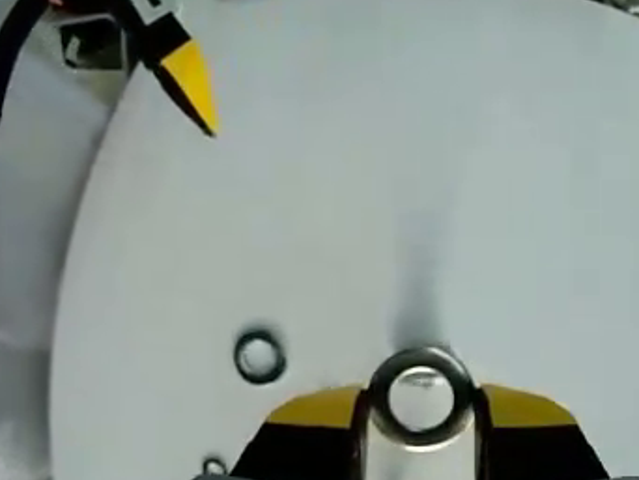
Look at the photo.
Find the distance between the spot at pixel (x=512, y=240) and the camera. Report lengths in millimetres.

259mm

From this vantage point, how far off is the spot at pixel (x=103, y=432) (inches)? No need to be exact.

9in

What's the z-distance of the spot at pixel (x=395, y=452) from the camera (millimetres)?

217mm

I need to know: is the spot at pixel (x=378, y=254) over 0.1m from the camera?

yep

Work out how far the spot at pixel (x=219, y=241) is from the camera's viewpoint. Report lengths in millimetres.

272mm

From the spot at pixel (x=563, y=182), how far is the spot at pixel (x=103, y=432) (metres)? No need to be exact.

0.40m

